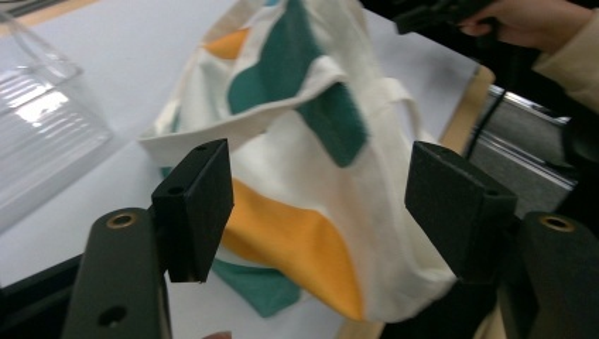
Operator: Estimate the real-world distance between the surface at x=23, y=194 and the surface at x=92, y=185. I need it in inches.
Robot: 2.1 inches
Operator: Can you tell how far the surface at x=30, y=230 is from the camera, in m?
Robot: 0.250 metres
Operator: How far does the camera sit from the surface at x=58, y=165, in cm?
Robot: 28.6 centimetres
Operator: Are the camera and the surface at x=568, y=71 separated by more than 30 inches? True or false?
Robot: False
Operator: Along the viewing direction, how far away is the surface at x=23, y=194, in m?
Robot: 0.266 metres
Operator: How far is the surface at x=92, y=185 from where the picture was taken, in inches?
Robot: 11.0 inches
